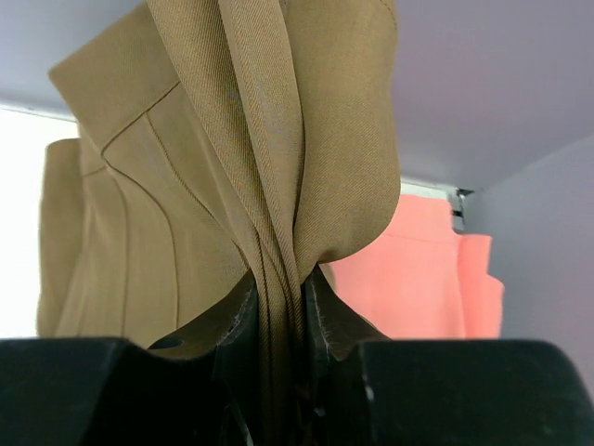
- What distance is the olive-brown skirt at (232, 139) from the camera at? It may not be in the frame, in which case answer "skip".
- It's 12.1 cm away.
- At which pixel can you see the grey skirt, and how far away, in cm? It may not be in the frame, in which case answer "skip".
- skip
